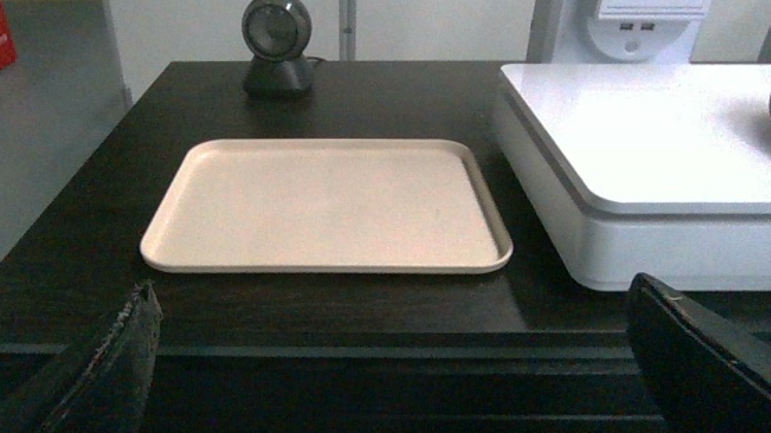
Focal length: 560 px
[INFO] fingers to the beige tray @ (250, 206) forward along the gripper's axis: 36.8 centimeters
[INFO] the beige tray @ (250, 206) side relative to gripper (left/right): Left
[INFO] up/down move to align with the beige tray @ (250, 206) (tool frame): Down: 21.6 centimeters
